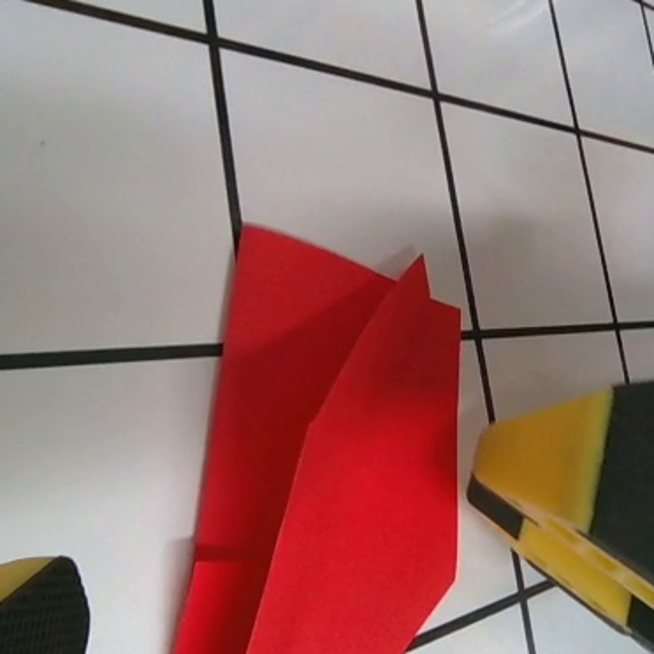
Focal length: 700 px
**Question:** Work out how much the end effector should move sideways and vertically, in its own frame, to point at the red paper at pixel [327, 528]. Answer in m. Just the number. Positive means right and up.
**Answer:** (-0.016, -0.074)

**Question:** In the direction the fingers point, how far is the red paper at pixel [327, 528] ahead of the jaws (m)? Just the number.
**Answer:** 0.096

